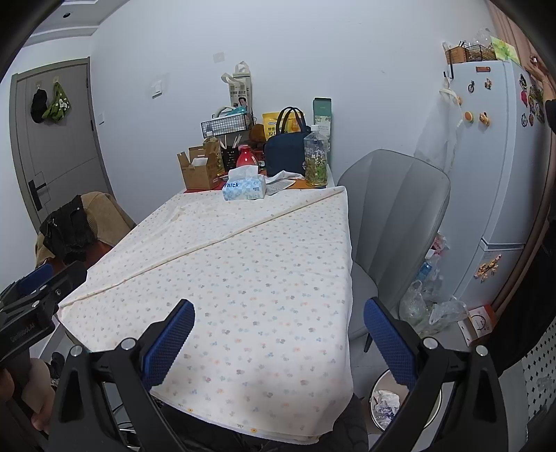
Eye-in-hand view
> What distance is point <389, 267> from the camera at?
66 cm
> Please tell me the depth of point <137, 163> as seen from the camera.
134 cm
> What distance separates point <381, 364> from the camera?
84 cm
> Find the distance between point <386, 74> and the camera.
76 cm
> Depth to point <167, 298>, please.
37 cm
> Please compare point <235, 245> and point <171, 352> and say which is nearer to the camera.
point <171, 352>
